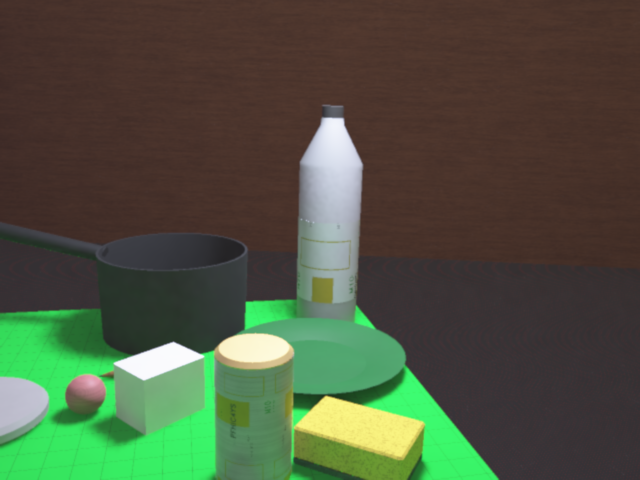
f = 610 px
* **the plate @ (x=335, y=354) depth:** 78cm
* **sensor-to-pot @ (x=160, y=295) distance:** 74cm
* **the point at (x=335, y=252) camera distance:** 85cm
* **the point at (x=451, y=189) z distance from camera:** 388cm
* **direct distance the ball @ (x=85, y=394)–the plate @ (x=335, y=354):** 31cm
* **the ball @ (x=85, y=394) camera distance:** 61cm
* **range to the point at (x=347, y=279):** 86cm
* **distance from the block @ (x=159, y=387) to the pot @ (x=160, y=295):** 17cm
